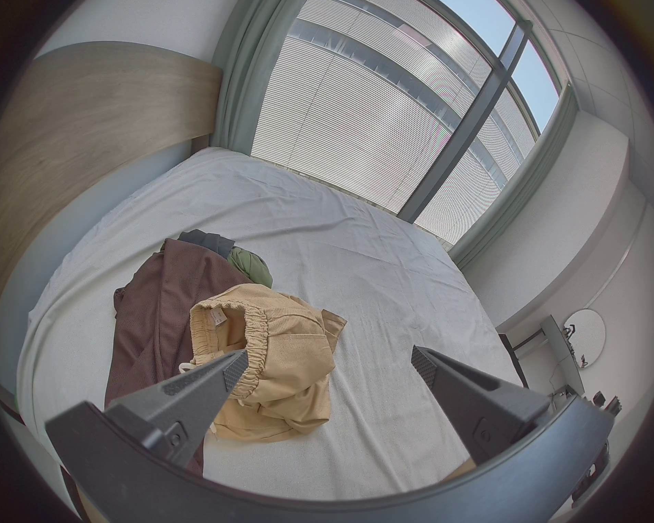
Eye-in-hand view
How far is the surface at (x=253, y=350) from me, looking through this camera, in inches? 6.6 in.
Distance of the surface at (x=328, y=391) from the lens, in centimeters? 27.5 cm.
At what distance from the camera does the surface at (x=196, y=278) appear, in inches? 11.1 in.
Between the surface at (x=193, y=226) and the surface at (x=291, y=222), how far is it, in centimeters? 32.9 cm.
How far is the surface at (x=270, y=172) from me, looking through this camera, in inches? 35.6 in.
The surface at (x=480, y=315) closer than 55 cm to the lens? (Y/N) N.
